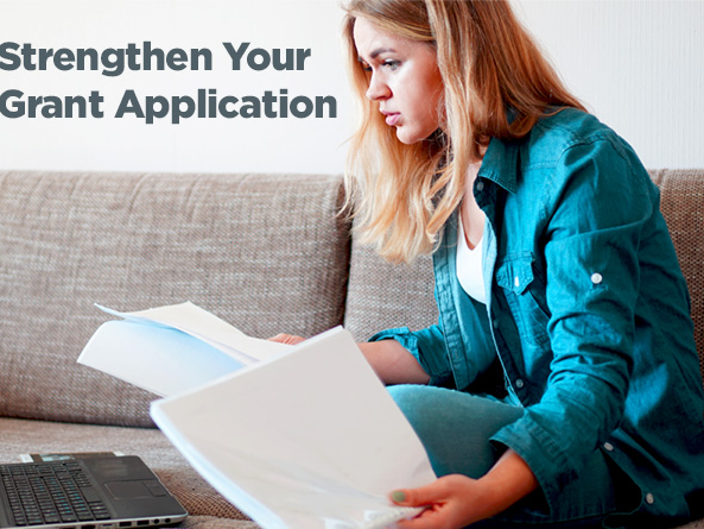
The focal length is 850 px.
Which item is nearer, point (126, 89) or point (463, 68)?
point (463, 68)

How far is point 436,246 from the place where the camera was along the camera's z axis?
1198 millimetres

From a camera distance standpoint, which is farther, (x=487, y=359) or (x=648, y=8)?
(x=648, y=8)

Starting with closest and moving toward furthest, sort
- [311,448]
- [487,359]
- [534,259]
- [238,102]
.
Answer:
[311,448], [534,259], [487,359], [238,102]

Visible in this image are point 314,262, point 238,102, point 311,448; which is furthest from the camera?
point 238,102

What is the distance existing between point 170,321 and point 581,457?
0.47 metres

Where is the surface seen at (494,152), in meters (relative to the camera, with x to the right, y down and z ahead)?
(0.17, -0.13, 1.00)

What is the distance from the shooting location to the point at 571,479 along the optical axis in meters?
0.80

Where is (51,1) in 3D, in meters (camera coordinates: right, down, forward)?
(-0.67, -0.58, 1.89)

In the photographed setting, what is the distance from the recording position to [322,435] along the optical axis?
667 millimetres

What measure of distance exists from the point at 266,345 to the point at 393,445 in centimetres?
27

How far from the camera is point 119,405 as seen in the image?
1.55 metres

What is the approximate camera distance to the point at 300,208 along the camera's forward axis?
150cm

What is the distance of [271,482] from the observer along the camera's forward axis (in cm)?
63

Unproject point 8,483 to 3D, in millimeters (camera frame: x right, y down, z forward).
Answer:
(-451, 287, 1121)

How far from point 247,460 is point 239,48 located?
1.31m

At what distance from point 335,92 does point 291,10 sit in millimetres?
192

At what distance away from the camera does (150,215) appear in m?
1.57

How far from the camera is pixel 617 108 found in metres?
1.55

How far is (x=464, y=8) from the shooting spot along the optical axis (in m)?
1.02

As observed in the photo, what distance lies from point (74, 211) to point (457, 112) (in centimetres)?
89

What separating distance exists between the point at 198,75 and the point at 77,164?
1.14ft
